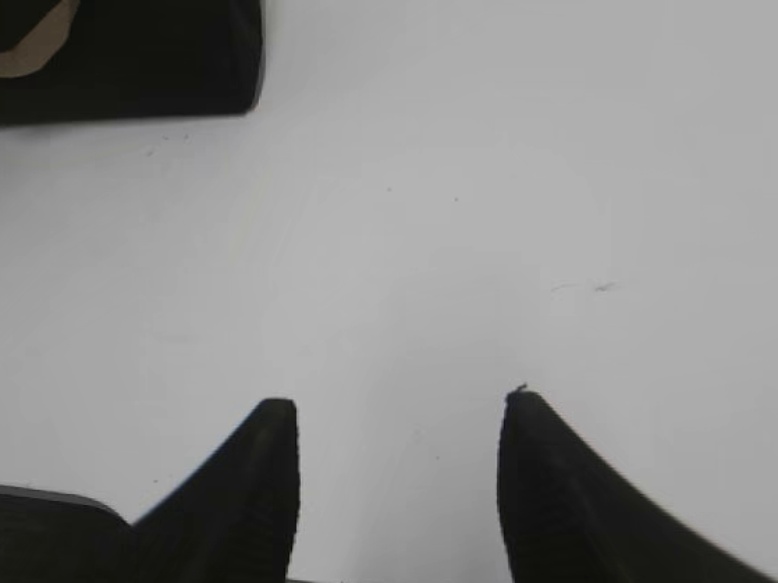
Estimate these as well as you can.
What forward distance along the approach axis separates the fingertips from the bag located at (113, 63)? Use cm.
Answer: 35.6
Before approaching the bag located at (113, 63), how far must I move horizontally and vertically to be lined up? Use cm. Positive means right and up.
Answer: -17.2, +3.5
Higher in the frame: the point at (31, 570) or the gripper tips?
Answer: the gripper tips
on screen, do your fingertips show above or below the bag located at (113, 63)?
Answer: below
